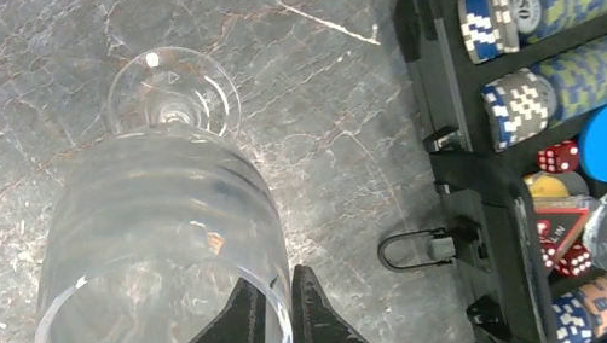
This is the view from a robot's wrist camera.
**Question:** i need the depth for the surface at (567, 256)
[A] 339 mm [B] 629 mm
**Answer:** A

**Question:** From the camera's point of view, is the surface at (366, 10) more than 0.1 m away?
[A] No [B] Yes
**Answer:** B

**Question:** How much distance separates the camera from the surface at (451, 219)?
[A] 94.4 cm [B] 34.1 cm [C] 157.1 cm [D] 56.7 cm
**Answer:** B

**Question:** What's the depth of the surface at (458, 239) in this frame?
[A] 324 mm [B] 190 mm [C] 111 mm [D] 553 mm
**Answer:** A

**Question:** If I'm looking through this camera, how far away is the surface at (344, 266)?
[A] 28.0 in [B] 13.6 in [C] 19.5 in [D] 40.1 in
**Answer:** B

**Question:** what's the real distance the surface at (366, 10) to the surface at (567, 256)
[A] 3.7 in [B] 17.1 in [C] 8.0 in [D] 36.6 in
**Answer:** C

